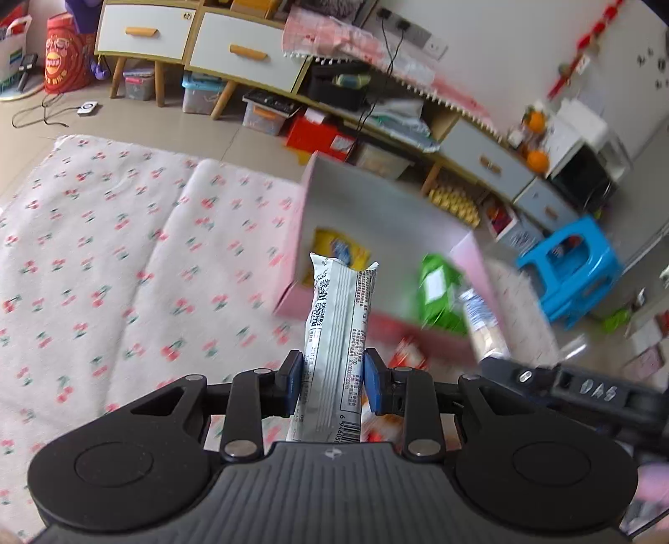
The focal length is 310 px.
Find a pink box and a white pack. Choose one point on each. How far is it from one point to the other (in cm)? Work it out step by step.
Pink box: at (389, 219), depth: about 40.6 cm
White pack: at (335, 331), depth: about 14.5 cm
Difference in the image plane: about 13.2 cm
Depth difference = 40.6 - 14.5 = 26.1 cm
Straight-line distance = sqrt(difference in the image plane^2 + depth difference^2) = sqrt(13.2^2 + 26.1^2) = 29.2 cm
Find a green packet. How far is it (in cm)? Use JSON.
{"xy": [440, 309], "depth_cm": 29.6}
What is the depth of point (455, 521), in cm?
3.8
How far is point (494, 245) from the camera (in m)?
1.310
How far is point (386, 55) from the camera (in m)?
0.783
